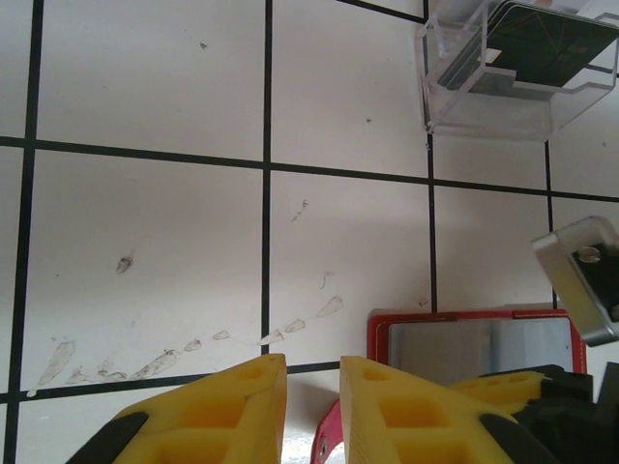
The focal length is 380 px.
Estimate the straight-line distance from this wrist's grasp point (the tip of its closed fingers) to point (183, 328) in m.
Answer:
0.10

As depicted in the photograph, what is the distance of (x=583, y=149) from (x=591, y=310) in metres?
0.21

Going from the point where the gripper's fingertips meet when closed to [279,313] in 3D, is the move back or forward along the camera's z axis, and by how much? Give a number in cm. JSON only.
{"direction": "forward", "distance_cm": 9.3}

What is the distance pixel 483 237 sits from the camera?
0.777 ft

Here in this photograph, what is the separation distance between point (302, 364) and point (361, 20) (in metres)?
0.19

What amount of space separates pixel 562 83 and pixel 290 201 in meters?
0.20

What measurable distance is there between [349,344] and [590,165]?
0.753ft

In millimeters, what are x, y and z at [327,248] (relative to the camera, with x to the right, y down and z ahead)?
(10, 8, 198)

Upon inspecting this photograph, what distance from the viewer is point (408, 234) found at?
217mm

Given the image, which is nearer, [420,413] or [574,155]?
[420,413]

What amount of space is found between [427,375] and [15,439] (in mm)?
187

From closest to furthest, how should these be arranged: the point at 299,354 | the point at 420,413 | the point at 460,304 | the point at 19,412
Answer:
the point at 420,413 → the point at 19,412 → the point at 299,354 → the point at 460,304

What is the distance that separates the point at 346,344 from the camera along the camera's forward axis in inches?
7.79

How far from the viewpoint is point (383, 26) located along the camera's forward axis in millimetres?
223

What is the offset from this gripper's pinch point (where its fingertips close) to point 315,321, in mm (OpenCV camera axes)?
(3, 10, 99)

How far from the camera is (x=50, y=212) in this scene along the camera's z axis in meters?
0.15

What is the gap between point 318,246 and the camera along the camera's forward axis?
7.75 inches

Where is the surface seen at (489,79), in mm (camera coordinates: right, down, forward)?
(92, -78, 192)

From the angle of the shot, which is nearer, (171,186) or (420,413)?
(420,413)

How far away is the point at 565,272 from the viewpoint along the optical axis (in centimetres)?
13.1

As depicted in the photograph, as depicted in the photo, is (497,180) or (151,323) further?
(497,180)

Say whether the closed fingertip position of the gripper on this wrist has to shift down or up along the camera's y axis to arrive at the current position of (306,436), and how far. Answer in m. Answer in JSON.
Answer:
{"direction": "down", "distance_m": 0.065}

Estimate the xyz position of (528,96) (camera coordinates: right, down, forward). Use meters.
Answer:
(0.124, -0.078, 0.213)

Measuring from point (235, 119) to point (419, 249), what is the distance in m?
0.12

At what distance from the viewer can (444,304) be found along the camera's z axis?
0.22 meters

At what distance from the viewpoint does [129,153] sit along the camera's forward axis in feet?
0.55

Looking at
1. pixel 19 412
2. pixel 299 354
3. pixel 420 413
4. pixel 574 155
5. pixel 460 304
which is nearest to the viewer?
pixel 420 413
